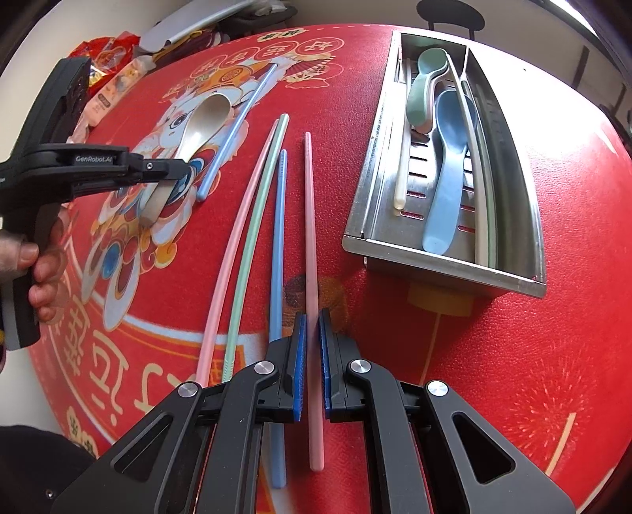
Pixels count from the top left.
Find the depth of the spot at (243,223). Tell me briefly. 159 mm, roughly.
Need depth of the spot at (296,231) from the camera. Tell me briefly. Roughly 151 mm from the viewpoint.
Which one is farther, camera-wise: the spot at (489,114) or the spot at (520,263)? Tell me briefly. Farther: the spot at (489,114)
